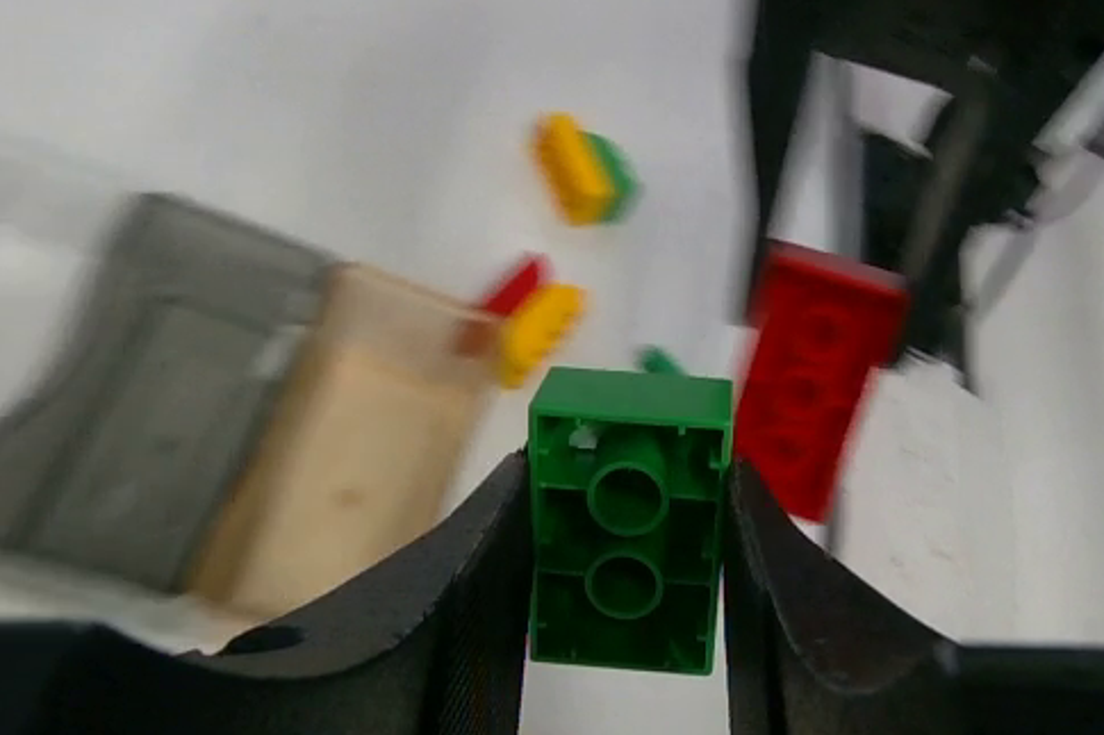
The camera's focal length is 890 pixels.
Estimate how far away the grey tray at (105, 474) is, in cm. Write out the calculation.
True size ≈ 15.2 cm
Opposite edges: (52, 556), (222, 216)
Size in pixels = √((222 − 52)² + (556 − 216)²) = 380 px
Depth = focal length × true size / size in pixels = 890 × 15.2 / 380 = 35.6 cm
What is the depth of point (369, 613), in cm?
7.9
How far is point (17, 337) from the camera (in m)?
0.380
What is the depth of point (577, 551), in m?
0.101
